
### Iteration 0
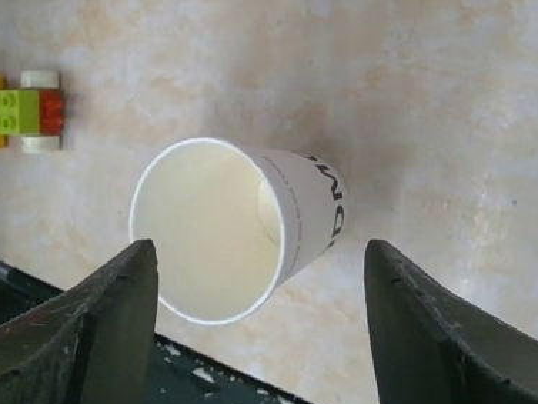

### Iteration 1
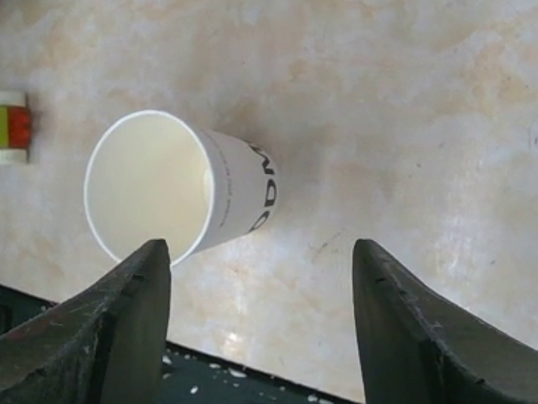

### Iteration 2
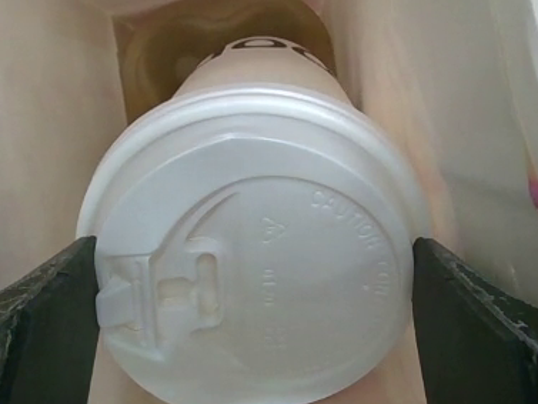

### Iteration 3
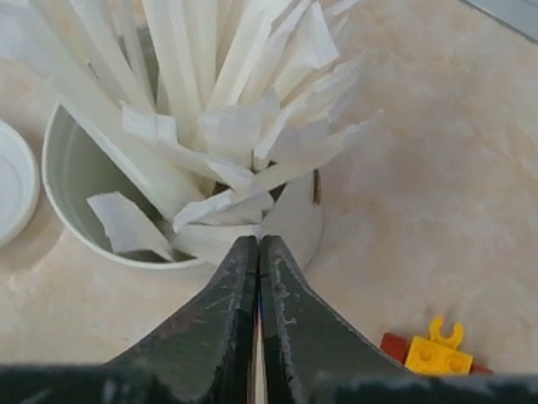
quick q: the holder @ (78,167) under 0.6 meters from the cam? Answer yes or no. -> yes
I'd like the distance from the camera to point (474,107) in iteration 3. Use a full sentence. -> Measured from the camera, point (474,107) in iteration 3 is 0.384 meters away.
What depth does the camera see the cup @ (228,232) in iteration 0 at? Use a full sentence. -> Relative to the camera, the cup @ (228,232) in iteration 0 sits at a depth of 0.370 meters.
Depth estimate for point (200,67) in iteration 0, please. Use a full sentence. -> Relative to the camera, point (200,67) in iteration 0 sits at a depth of 0.413 meters.
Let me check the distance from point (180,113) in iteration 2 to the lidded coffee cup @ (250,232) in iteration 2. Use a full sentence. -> The straight-line distance between point (180,113) in iteration 2 and the lidded coffee cup @ (250,232) in iteration 2 is 0.030 meters.
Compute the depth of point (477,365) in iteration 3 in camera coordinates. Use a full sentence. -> The range from the camera to point (477,365) in iteration 3 is 0.348 meters.
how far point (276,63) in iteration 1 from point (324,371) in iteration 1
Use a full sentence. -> The distance from point (276,63) in iteration 1 to point (324,371) in iteration 1 is 0.210 meters.
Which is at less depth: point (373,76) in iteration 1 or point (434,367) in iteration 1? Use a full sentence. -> Checking point (373,76) in iteration 1 against point (434,367) in iteration 1, the one with less depth is point (434,367) in iteration 1.
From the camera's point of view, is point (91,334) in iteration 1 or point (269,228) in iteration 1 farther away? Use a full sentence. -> Of point (269,228) in iteration 1 and point (91,334) in iteration 1, the camera is farther from point (269,228) in iteration 1.
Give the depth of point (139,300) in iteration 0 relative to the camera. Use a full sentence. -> Relative to the camera, point (139,300) in iteration 0 sits at a depth of 0.125 meters.
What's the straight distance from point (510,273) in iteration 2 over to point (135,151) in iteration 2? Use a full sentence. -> The distance from point (510,273) in iteration 2 to point (135,151) in iteration 2 is 0.084 meters.
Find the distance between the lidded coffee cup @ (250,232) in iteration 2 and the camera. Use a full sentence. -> As far as I can tell, the lidded coffee cup @ (250,232) in iteration 2 is 0.138 meters from the camera.
